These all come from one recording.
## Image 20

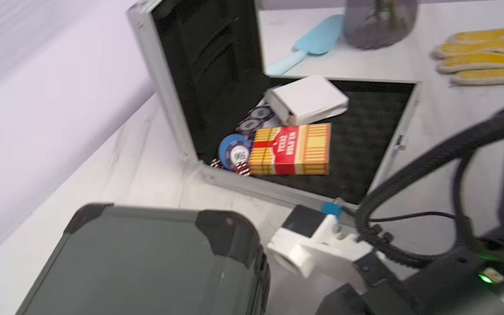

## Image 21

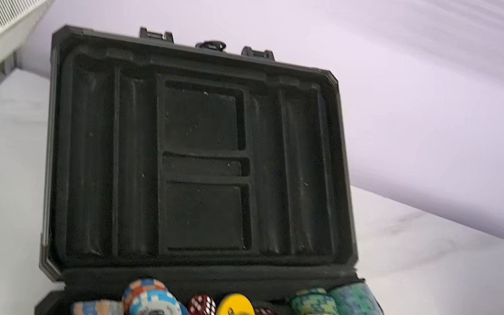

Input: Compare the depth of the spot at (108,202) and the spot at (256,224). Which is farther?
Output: The spot at (256,224).
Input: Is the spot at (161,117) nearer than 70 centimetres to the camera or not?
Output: Yes.
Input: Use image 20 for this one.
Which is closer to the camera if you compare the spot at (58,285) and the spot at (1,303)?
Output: The spot at (58,285).
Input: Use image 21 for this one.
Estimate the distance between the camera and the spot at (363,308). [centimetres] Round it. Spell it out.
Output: Thirty-three centimetres.
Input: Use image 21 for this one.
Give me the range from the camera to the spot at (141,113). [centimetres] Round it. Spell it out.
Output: Thirty-four centimetres.
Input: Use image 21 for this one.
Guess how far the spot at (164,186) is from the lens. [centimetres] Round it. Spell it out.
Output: Thirty-two centimetres.
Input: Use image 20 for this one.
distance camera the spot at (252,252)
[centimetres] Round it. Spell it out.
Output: Twenty-eight centimetres.
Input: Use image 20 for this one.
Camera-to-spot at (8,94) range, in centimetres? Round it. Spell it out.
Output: Forty-six centimetres.
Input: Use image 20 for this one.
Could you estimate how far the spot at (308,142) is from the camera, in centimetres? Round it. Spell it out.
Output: Forty-three centimetres.
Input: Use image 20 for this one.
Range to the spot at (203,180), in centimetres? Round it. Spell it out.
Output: Forty-eight centimetres.
